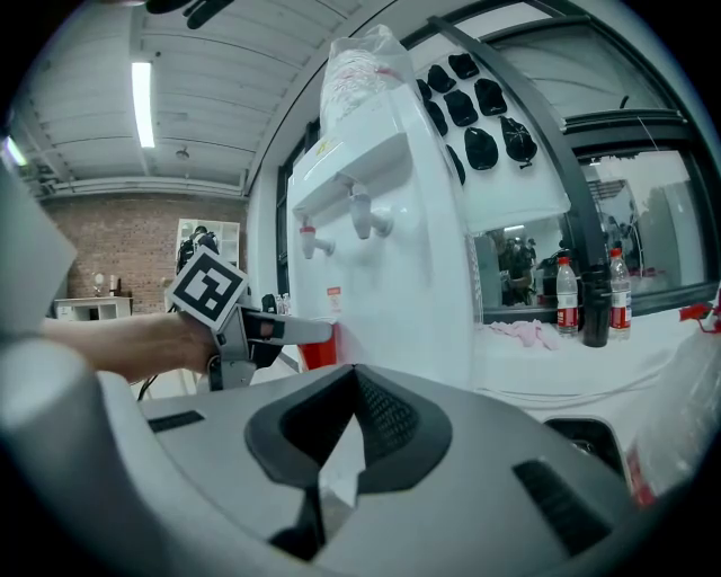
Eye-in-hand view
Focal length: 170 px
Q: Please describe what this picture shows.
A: The picture shows a fisheye view of an indoor room in which a gripper device is held near a white water dispenser, with black caps hung on a white panel, bottles on a ledge by the window and a brick wall in the background.
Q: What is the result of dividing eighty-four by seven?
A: Twelve
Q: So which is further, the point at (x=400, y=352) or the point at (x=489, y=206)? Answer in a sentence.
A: Measured from the camera, the farther of the point at (x=400, y=352) and the point at (x=489, y=206) is the point at (x=489, y=206).
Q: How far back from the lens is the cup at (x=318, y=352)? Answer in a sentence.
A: The range from the camera to the cup at (x=318, y=352) is 0.246 m.
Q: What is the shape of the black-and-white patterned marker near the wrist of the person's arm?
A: The marker is square.
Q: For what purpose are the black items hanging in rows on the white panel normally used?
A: Wearing on the head
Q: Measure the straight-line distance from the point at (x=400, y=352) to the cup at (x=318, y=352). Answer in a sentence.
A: Taking depth into account, the point at (x=400, y=352) and the cup at (x=318, y=352) are 0.125 m apart.
